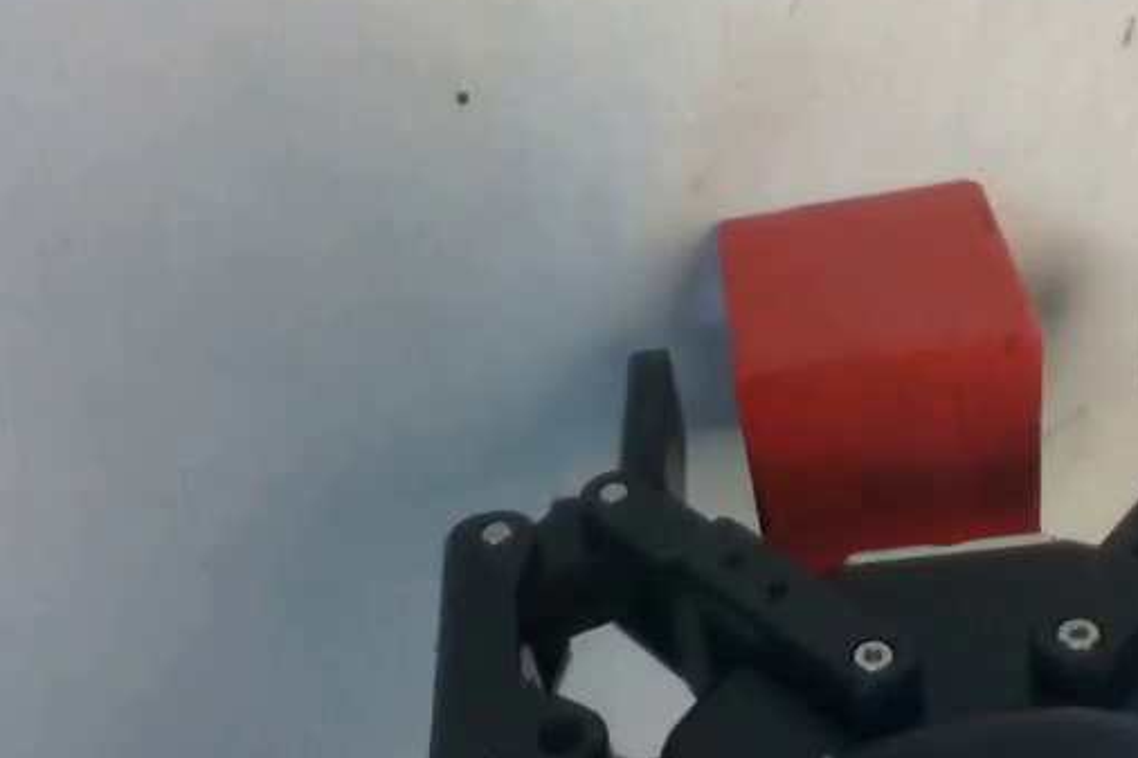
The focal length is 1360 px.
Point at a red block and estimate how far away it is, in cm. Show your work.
Pixel: (880, 311)
Edge pixels: (738, 401), (1039, 351)
Apparent size = √((1039 - 738)² + (401 - 351)²) = 305 px
True size ≈ 4.8 cm
Distance = focal length · true size / apparent size = 1360 · 4.8 / 305 = 21.4 cm
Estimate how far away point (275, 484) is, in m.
0.291
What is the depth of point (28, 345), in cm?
26.6
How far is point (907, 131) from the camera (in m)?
0.245
